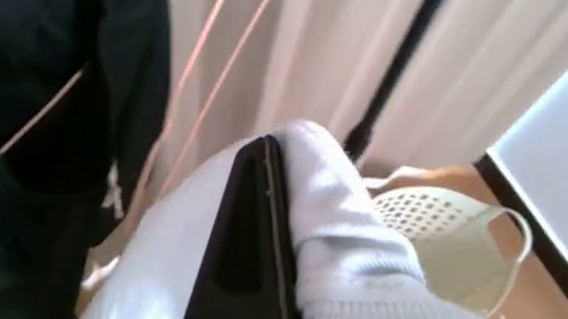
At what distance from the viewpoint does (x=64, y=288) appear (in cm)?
55.3

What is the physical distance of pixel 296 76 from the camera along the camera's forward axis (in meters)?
1.003

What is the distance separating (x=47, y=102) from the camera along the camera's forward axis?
0.423 metres

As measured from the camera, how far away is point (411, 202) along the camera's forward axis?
136.3 centimetres

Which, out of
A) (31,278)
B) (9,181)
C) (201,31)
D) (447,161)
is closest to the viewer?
(9,181)

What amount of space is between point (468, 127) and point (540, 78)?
0.802 feet

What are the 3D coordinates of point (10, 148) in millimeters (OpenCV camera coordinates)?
(-247, -10, 398)

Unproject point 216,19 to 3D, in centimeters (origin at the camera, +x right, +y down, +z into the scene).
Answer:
(-11.8, -24.4, 80.1)

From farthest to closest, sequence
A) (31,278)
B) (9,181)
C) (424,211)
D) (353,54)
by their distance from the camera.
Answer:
(424,211)
(353,54)
(31,278)
(9,181)

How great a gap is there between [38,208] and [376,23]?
754 millimetres

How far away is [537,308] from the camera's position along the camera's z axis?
151.3 centimetres

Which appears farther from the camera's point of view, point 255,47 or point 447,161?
point 447,161

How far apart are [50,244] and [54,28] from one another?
0.205 meters

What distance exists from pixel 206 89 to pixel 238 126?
13.7cm

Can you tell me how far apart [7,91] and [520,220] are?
123.6 cm

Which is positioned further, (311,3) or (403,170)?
(403,170)

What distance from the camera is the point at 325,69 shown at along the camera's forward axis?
40.06 inches

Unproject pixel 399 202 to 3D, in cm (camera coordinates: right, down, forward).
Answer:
(32.6, 12.4, 135.5)

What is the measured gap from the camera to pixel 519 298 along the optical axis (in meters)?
1.524

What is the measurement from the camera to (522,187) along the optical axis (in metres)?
1.664

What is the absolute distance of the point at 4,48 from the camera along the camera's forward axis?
14.97 inches

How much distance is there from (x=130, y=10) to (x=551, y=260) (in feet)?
5.333

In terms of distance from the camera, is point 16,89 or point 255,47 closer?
point 16,89
